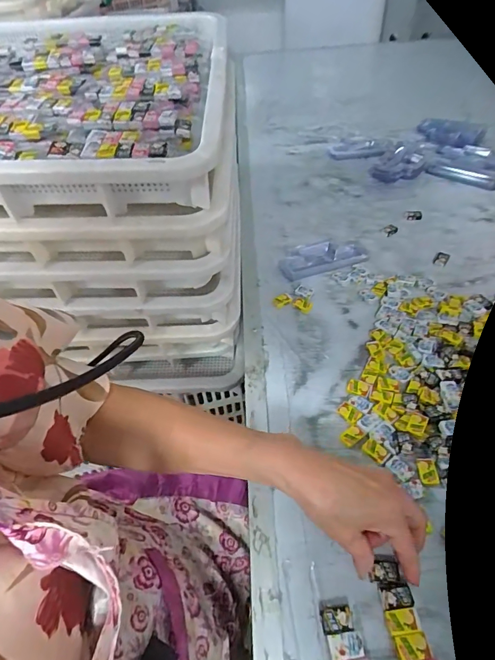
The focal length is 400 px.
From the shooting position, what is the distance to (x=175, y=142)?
1.464 ft

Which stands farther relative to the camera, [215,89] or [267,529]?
[215,89]

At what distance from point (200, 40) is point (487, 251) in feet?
1.842

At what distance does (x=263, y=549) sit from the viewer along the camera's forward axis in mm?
375

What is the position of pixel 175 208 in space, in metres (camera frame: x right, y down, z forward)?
(-0.076, -0.129, 0.422)

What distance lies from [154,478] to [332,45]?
1.770 m

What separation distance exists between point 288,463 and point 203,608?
171mm

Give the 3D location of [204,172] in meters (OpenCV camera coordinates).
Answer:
(-0.042, -0.151, 0.385)

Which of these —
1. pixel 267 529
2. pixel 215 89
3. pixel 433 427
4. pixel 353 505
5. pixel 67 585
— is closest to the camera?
pixel 67 585

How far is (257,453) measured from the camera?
0.334 m

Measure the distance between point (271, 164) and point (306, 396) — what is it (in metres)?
0.607

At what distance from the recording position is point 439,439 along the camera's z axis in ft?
1.383

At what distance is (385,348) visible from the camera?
1.690 ft

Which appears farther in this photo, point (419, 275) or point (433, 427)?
point (419, 275)

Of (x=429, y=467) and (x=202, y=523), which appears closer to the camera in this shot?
(x=429, y=467)

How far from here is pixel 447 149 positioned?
2.753 ft

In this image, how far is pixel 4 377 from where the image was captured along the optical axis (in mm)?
252

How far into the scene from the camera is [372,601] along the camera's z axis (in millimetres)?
339

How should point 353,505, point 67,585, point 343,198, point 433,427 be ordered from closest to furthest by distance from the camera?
point 67,585 → point 353,505 → point 433,427 → point 343,198

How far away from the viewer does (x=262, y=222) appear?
2.458 ft

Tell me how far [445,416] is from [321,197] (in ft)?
1.672

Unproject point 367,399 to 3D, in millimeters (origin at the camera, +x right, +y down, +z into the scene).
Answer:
(140, 81, 466)

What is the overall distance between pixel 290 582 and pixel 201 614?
8.6 centimetres
